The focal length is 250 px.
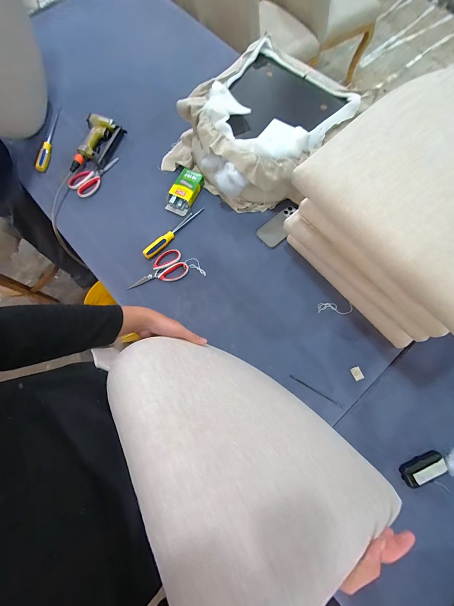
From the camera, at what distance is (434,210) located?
442 millimetres

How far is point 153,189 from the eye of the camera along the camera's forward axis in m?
0.87

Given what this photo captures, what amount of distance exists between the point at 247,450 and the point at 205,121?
2.810ft

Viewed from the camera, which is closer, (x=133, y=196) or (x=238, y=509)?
(x=238, y=509)

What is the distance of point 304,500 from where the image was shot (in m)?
0.26

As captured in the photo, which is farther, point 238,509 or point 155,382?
point 155,382

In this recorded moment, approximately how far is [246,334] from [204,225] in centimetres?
37.9

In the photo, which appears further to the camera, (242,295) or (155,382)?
(242,295)

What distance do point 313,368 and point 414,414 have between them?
27.9 centimetres

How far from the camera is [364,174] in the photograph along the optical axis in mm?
471

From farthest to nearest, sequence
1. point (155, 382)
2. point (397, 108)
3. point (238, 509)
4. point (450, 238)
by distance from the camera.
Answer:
point (397, 108) > point (450, 238) > point (155, 382) > point (238, 509)

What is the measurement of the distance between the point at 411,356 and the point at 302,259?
0.41m

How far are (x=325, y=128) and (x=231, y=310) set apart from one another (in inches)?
23.90

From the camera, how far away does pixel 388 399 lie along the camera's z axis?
67.0 centimetres

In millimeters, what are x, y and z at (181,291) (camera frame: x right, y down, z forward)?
(-141, -35, 767)

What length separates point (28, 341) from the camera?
40.2 centimetres

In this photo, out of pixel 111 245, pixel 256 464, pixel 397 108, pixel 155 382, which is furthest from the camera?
pixel 111 245

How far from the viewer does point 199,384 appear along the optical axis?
38.0 cm

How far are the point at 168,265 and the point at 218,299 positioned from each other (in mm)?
192

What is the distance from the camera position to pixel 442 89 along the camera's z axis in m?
0.48

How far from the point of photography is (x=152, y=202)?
0.86m

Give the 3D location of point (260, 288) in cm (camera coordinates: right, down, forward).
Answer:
(10.0, -4.4, 74.4)

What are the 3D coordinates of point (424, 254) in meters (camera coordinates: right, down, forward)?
(0.347, -0.084, 0.438)
